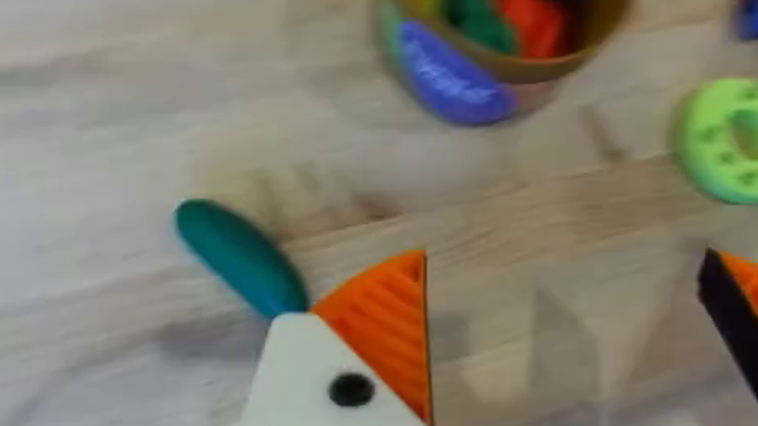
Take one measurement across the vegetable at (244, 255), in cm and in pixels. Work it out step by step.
Physical size ≈ 3.3 cm
Edges: (221, 280), (264, 234)
Apparent size = √((264 - 221)² + (280 - 234)²) = 63 px
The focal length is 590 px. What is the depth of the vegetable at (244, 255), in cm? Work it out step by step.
Distance = focal length · physical size / apparent size = 590 · 3.3 / 63 = 30.9 cm
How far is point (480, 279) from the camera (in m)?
0.362
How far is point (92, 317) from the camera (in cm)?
31.4
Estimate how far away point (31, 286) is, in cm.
31.1
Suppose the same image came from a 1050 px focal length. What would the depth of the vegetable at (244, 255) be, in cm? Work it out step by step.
Distance = focal length · physical size / apparent size = 1050 · 3.3 / 63 = 55.0 cm
